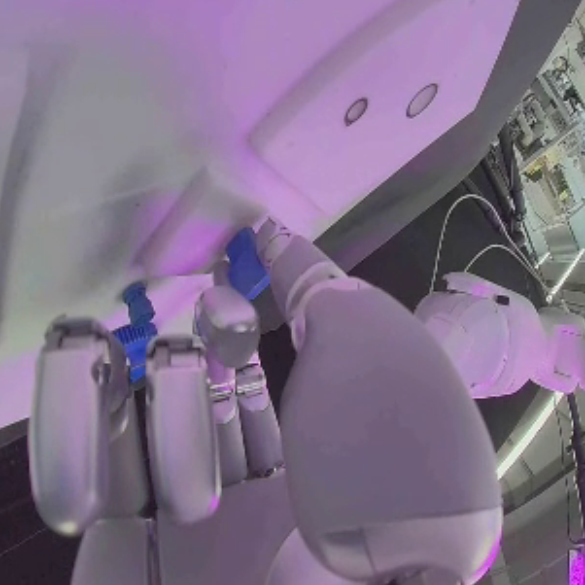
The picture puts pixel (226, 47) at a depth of 5.9 centimetres.
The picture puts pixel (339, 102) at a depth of 9.5 centimetres.
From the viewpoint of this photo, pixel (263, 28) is 5.9 centimetres away.
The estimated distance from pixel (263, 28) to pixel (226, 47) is 1.1 centimetres.
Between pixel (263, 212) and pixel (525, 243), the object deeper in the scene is pixel (525, 243).
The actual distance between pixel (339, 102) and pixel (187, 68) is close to 6.0 centimetres.
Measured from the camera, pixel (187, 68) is 5.8 centimetres away.
